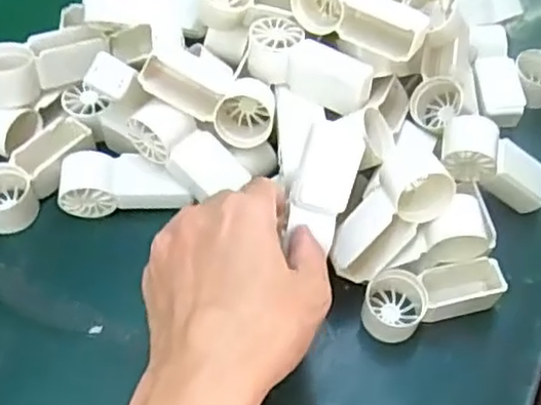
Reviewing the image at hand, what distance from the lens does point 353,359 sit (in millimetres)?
455

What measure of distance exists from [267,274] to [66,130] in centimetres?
25.9

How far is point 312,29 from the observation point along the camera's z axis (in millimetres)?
497

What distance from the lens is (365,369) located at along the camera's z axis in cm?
45.2

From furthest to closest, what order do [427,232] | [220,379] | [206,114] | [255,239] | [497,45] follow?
[497,45]
[206,114]
[427,232]
[255,239]
[220,379]

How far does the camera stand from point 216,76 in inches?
19.42

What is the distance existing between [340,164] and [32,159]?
23.0cm

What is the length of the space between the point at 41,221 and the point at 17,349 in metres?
0.095

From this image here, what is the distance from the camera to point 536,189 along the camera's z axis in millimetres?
498

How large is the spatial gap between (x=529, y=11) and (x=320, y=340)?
0.425 metres

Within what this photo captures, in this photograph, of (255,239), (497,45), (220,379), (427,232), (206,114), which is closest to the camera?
(220,379)

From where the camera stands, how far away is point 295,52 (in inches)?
19.01

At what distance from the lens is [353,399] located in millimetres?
443

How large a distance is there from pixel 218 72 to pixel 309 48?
0.222ft

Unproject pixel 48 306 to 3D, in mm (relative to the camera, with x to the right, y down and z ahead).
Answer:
(-148, 70, 479)

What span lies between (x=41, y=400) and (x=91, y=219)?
13.1 cm

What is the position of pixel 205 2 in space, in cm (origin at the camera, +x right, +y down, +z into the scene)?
(-4.7, -14.6, 50.7)

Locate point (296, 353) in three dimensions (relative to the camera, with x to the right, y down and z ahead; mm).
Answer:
(13, 73, 334)

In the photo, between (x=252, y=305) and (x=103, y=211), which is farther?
(x=103, y=211)

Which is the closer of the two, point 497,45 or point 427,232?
point 427,232

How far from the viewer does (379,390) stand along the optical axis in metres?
0.444

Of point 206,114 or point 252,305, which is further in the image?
point 206,114

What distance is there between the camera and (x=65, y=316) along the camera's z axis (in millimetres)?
473
